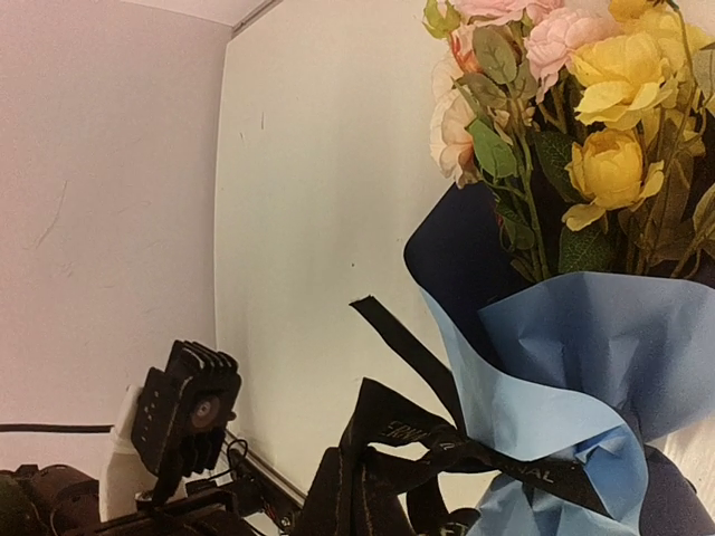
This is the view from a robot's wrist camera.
The paper at (582,335) or the spot at pixel (91,259), which one's closer?
A) the spot at pixel (91,259) B) the paper at (582,335)
B

Estimate the camera's range to the flowers at (609,101).
A) 8.2 centimeters B) 13.9 centimeters C) 4.8 centimeters
B

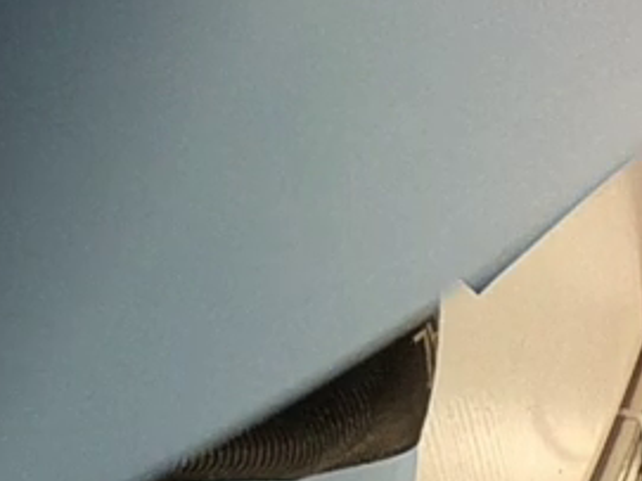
Estimate the camera's range to the spot at pixel (510,411).
A) 103.7 centimeters B) 192.0 centimeters C) 56.0 centimeters D) 30.2 centimeters
D

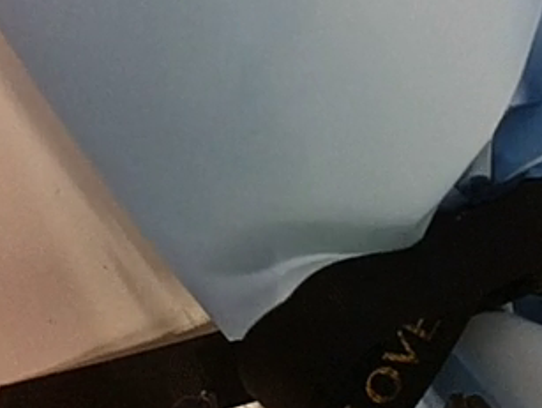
Estimate the camera's range to the spot at pixel (315,241).
A) 8.7 centimeters B) 13.6 centimeters C) 5.6 centimeters
B

